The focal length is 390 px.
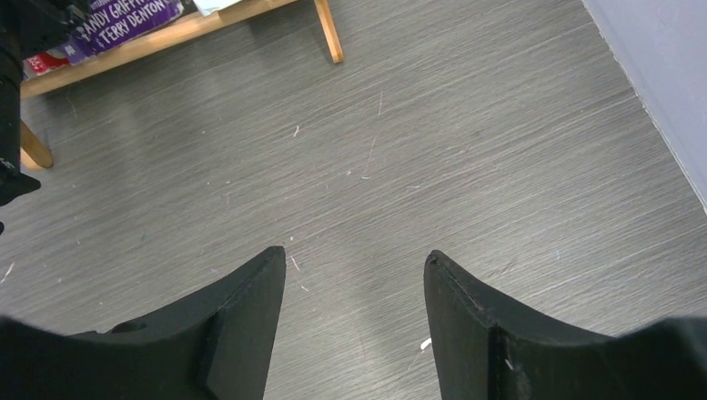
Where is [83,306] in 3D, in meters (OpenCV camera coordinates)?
(-0.278, 0.110, 0.403)

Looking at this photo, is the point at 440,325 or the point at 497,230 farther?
the point at 497,230

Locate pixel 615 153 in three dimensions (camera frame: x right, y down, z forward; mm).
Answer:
(256, -46, 378)

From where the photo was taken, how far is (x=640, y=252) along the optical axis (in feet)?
1.173

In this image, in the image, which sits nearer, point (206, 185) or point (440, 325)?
point (440, 325)

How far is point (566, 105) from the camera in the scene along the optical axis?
39.2 cm

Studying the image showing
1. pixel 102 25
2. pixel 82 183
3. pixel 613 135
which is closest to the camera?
pixel 102 25

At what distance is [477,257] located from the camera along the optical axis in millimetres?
372

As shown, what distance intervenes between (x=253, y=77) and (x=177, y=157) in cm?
11.9

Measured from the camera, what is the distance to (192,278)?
0.397 m

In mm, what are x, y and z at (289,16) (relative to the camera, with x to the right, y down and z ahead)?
(-71, -204, 443)

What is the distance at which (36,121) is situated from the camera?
451 mm

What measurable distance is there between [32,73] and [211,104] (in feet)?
0.498

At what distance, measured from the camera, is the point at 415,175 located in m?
0.394

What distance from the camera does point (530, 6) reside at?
41.6 centimetres

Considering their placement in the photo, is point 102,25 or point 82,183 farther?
point 82,183

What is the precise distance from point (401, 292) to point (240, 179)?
7.89 inches

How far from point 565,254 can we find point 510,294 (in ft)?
0.211

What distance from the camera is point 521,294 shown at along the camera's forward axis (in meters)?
0.361

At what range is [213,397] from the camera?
78 millimetres

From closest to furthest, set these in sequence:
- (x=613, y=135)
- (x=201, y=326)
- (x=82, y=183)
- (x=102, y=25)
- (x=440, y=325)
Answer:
(x=201, y=326) < (x=440, y=325) < (x=102, y=25) < (x=613, y=135) < (x=82, y=183)

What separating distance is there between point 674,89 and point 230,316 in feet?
1.456

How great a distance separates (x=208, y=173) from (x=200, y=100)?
84 millimetres
